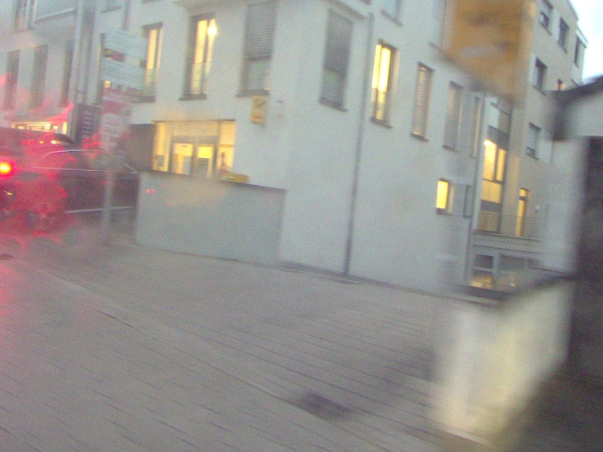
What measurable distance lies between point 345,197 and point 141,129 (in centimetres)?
708

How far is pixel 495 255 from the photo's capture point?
2265cm

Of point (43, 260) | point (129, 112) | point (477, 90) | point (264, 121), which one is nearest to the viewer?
point (477, 90)

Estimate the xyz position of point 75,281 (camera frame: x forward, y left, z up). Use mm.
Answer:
(7585, 2983, -706)

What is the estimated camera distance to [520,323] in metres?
3.47

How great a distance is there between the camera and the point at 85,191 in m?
11.6

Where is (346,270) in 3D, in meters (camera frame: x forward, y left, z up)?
(16.24, -1.36, -1.27)

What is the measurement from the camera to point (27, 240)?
1037cm

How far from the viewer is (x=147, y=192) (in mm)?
11046

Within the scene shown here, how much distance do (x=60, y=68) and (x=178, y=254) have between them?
13.8 meters

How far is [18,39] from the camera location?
24.4 meters

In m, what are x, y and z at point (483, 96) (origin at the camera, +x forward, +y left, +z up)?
(4.52, -1.54, 1.05)

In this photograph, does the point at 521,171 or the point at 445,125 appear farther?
the point at 521,171

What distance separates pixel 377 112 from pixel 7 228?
10512 mm

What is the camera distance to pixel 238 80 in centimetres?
1537

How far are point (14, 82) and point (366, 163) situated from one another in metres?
17.5

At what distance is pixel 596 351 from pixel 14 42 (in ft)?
85.9

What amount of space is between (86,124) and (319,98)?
29.8ft

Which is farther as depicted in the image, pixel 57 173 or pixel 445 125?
pixel 445 125

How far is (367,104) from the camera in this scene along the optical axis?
1630 cm

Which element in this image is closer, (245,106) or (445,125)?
(245,106)

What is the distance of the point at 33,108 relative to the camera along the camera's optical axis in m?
23.3

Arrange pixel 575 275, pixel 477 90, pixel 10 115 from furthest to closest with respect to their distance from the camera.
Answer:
1. pixel 10 115
2. pixel 575 275
3. pixel 477 90
